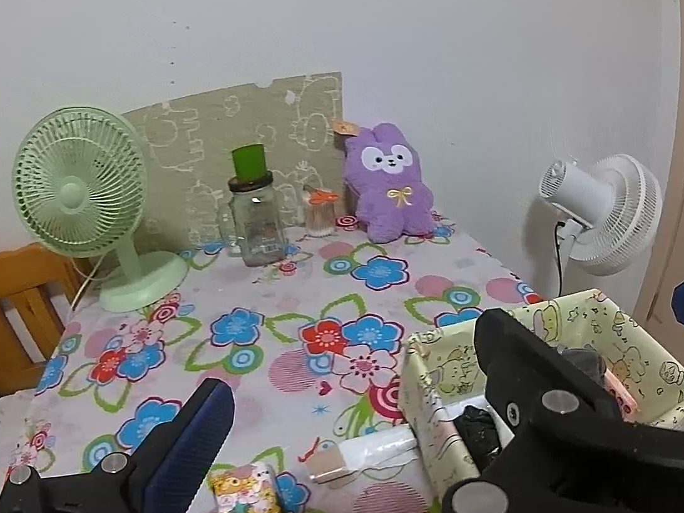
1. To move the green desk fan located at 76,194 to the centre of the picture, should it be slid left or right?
right
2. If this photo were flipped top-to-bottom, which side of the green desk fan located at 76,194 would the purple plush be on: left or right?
right
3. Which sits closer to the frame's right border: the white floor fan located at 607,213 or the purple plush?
the white floor fan
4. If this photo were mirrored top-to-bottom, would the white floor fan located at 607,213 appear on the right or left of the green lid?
right
